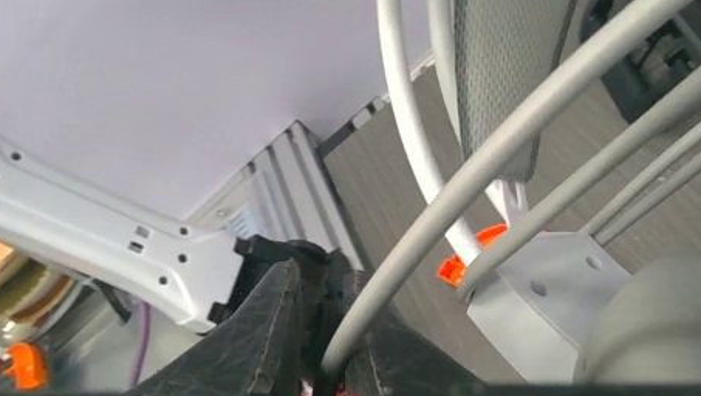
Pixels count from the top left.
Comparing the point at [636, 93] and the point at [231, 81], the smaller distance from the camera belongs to the point at [636, 93].
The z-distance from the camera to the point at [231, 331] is 10.3 cm.
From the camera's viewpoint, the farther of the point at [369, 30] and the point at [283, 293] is the point at [369, 30].
